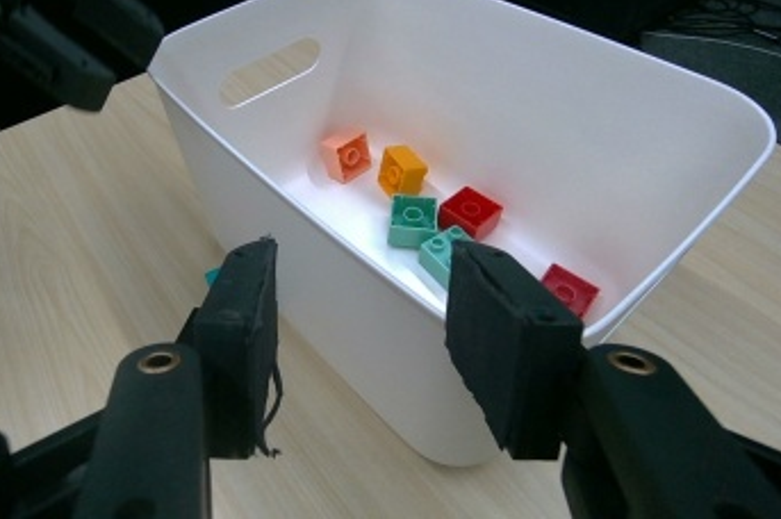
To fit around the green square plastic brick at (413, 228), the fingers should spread 30 millimeters.
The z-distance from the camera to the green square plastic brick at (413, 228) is 339 millimeters.
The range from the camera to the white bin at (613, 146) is 266 millimeters.
